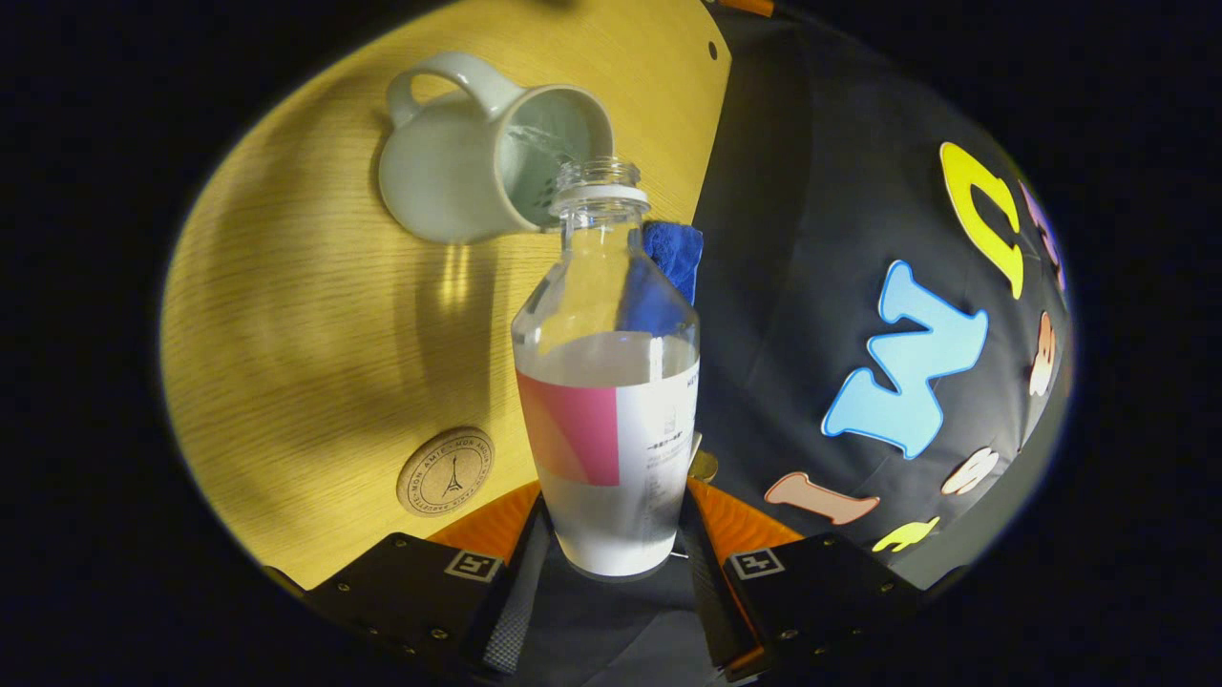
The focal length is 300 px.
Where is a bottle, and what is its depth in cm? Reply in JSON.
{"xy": [604, 330], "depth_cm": 7.1}
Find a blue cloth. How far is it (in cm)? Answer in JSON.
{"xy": [672, 241], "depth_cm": 34.7}
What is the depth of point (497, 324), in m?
0.205
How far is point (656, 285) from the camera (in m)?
0.078
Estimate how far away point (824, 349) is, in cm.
38.9
